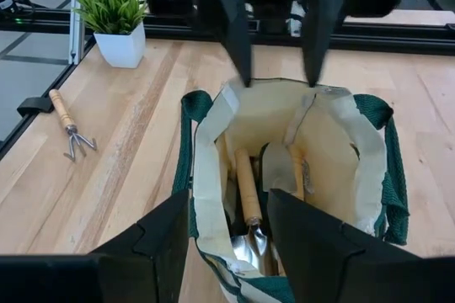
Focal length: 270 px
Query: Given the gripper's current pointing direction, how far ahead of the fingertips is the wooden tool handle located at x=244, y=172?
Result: About 0.177 m
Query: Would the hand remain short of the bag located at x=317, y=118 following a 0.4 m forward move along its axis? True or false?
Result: False
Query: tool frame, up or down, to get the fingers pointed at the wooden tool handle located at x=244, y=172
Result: Down
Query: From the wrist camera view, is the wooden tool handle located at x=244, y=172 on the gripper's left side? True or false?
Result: False
